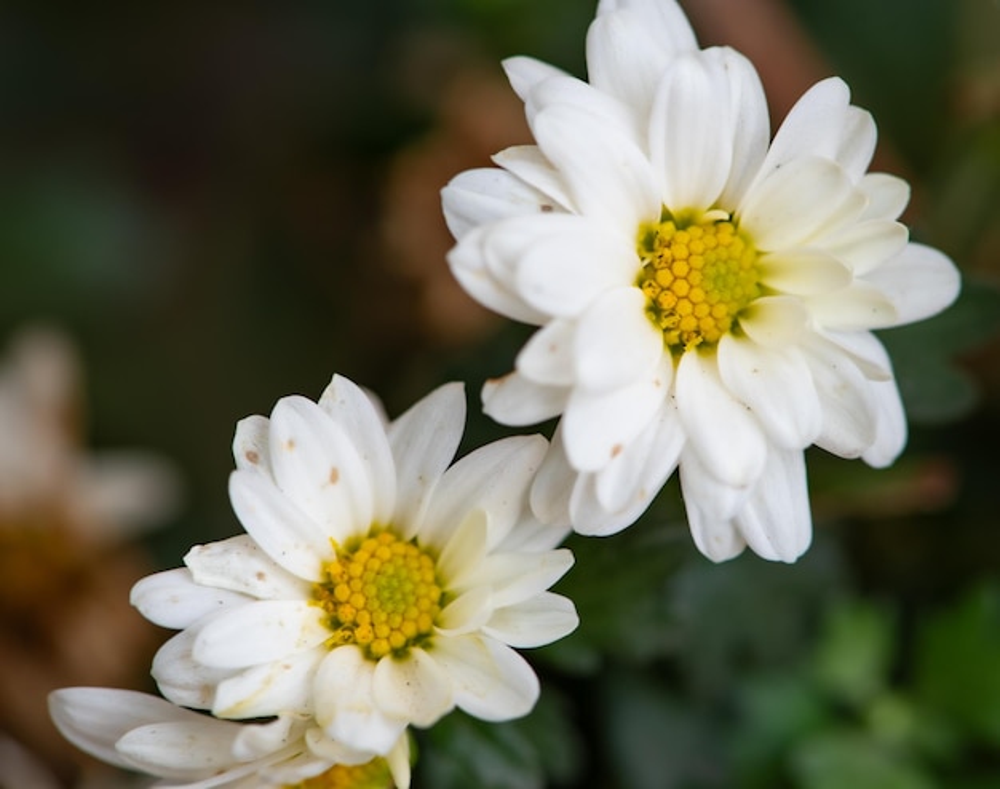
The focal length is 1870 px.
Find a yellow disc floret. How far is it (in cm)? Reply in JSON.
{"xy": [695, 278], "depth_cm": 16.6}
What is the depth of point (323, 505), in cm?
16.5
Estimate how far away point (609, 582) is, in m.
0.182
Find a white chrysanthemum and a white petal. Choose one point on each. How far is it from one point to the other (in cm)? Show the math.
White chrysanthemum: pixel (366, 575), depth ≈ 16.7 cm
White petal: pixel (743, 123), depth ≈ 16.8 cm
Offset across the image ≈ 5.3 cm
Depth offset = 16.8 − 16.7 = 0.1 cm
Straight-line distance = √(offset across the image² + depth offset²) = √(5.3² + 0.1²) = 5.3 cm
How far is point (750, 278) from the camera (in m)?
0.169
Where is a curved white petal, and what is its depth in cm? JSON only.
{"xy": [424, 451], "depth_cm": 16.7}
